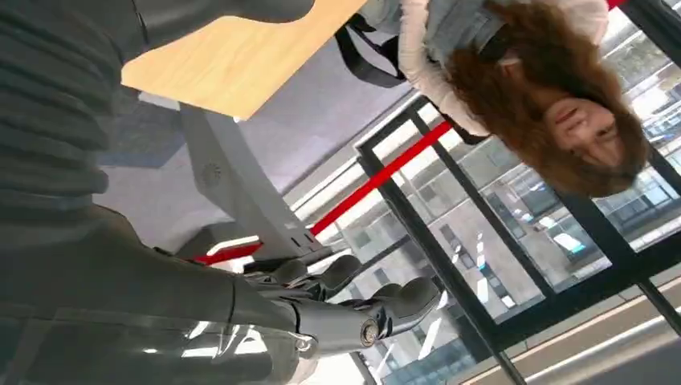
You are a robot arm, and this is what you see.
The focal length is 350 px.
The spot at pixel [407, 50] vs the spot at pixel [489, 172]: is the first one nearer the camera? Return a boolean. true
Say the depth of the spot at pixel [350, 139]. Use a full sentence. The distance from the camera to the spot at pixel [350, 139] is 2.98 m.
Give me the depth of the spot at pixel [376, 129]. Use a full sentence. The camera sees the spot at pixel [376, 129] at a depth of 3.06 m.
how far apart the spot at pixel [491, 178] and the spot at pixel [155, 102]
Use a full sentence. In the real scene, the spot at pixel [491, 178] and the spot at pixel [155, 102] are separated by 2.48 m, point to point.
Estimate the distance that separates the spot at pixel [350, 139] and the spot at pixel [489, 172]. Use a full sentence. Going straight from the spot at pixel [350, 139] to the spot at pixel [489, 172] covers 1.19 m.
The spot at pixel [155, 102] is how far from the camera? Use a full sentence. The spot at pixel [155, 102] is at a depth of 1.43 m.
